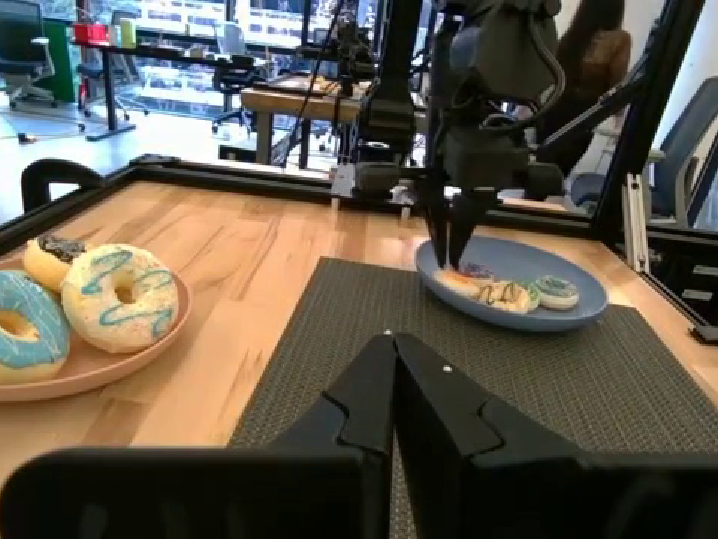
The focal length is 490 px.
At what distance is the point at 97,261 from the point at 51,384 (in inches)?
3.74

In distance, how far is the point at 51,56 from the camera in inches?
173.43

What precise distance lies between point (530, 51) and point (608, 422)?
0.904 feet

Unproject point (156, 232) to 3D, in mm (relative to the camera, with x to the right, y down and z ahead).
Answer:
(-241, -43, 573)

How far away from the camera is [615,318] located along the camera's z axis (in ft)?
1.72

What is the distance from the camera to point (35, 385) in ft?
0.93

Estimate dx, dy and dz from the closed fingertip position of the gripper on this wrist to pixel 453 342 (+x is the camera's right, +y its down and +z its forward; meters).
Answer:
(0.076, 0.045, 0.326)

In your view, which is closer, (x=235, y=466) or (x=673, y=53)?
(x=235, y=466)

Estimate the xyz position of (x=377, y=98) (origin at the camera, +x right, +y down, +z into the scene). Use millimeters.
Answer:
(26, -237, 674)

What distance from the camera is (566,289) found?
1.693ft

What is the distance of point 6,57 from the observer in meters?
4.39

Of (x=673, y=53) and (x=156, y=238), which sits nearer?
(x=156, y=238)

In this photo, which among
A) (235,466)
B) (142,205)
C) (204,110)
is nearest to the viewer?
(235,466)

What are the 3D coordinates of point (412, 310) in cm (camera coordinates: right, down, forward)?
(5.2, 4.1, 47.8)

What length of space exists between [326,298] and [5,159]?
4.40m

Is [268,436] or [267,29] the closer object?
[268,436]

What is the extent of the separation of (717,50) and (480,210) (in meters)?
3.36

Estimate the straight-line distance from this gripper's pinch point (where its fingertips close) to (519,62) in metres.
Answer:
0.30

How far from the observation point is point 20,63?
4384mm

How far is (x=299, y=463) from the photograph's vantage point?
3.5 cm

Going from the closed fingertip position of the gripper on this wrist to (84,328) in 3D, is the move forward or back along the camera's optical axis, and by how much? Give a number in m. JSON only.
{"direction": "forward", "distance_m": 0.215}

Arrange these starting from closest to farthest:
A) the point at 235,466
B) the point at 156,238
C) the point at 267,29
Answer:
the point at 235,466
the point at 156,238
the point at 267,29

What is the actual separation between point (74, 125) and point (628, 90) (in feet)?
16.05

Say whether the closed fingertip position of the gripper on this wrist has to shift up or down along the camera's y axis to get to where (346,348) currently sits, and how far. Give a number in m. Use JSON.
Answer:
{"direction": "down", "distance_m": 0.046}

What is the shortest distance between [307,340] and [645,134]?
608 mm

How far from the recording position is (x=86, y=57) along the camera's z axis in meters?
4.34

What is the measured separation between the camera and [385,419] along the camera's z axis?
0.07 meters
